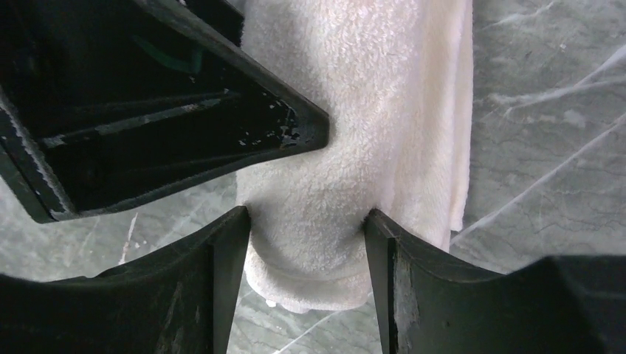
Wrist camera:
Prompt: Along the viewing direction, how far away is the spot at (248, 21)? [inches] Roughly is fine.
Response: 5

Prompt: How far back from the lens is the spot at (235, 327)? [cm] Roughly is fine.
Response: 21

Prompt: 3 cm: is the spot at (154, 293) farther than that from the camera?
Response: yep

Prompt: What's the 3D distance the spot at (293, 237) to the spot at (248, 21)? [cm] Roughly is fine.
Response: 9

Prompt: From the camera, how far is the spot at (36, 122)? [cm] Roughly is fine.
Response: 7

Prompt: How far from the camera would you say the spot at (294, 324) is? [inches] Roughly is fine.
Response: 8

